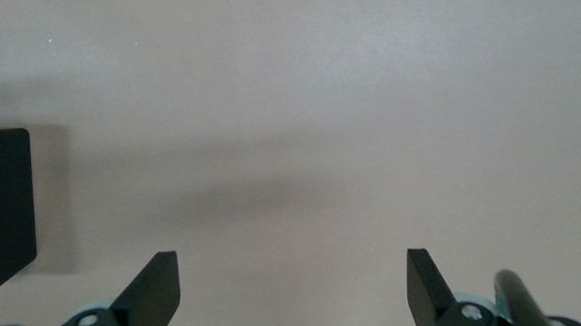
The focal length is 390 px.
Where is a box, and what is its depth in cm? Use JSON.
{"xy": [11, 195], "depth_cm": 57.6}
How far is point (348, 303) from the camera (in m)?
0.643
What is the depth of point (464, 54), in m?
0.604
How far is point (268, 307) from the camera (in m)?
0.647
